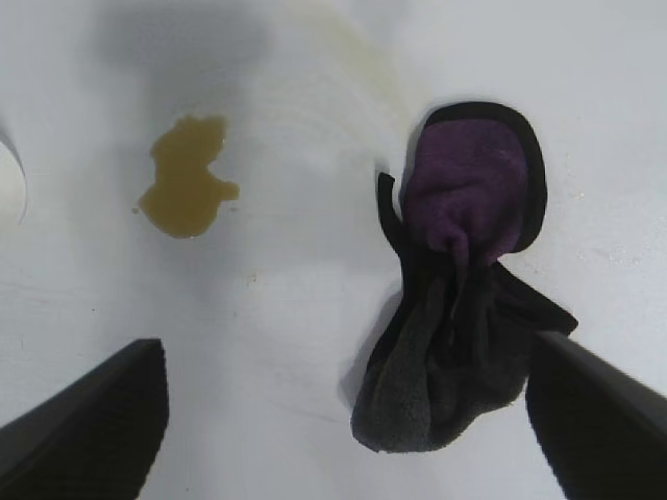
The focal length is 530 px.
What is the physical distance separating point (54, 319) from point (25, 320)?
0.020m

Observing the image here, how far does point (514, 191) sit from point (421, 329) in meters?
0.077

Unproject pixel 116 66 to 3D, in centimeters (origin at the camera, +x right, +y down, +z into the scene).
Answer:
(-12.3, -9.7, 30.2)

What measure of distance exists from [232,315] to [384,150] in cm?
11.9

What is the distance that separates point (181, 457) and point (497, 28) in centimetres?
27.8

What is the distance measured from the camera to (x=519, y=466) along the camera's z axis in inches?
10.29

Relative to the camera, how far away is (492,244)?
245 mm

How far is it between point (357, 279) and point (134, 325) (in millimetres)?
131

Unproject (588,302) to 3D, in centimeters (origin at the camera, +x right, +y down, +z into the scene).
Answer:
(11.6, 3.0, 24.9)

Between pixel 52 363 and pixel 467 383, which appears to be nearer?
pixel 467 383

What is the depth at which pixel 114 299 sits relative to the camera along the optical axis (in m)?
0.305

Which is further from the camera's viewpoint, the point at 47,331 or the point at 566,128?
the point at 47,331

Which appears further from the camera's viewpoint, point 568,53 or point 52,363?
point 52,363

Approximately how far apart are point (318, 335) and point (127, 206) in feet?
0.426

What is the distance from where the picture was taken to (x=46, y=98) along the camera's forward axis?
310 mm

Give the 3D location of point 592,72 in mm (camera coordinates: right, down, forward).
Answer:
(117, -76, 248)

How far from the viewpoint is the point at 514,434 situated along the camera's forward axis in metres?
0.261

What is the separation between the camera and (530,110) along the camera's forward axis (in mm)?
253

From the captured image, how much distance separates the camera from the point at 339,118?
0.897 ft

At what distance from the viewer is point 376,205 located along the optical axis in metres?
0.270

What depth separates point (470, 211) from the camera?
0.813 feet
